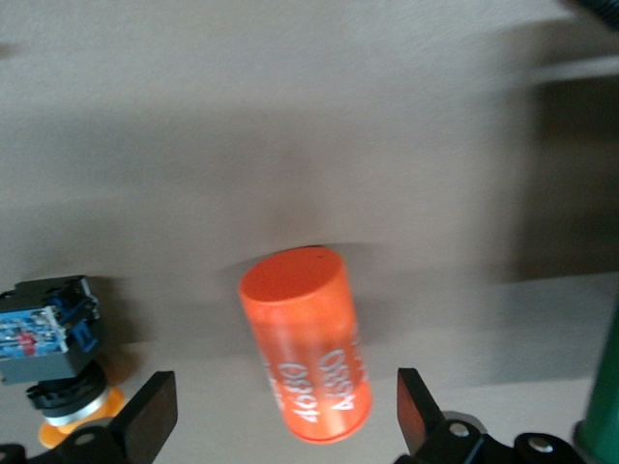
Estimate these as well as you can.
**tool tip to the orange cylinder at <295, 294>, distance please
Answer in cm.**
4.5 centimeters.

